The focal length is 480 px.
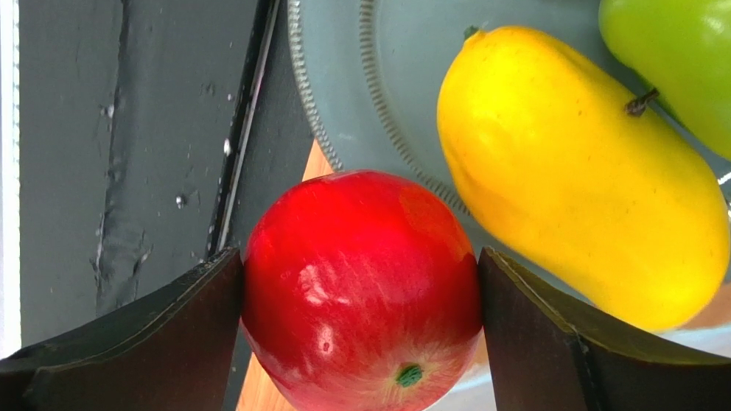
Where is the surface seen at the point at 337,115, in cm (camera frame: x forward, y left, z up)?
(19.4, 1.1, 3.7)

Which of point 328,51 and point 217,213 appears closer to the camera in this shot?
point 328,51

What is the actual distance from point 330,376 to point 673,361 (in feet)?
0.268

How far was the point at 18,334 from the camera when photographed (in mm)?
313

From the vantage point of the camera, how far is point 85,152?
0.802 feet

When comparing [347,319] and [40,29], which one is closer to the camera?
[347,319]

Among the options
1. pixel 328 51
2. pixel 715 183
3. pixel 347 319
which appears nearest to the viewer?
pixel 347 319

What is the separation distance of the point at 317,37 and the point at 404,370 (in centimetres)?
12.7

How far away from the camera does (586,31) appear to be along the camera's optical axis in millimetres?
174

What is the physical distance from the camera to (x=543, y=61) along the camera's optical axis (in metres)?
0.143

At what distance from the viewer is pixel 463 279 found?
0.434 ft

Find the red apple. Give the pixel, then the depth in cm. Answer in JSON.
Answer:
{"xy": [364, 277], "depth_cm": 12.1}

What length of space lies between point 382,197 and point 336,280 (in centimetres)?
2.8

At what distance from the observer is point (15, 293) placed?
0.977ft

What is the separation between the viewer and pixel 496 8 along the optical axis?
0.581 ft

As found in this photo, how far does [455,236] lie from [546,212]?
0.110ft

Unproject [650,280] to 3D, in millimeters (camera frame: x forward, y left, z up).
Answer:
(148, -88, -23)

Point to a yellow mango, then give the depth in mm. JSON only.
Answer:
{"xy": [578, 176], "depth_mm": 143}

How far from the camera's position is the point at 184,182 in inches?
9.54
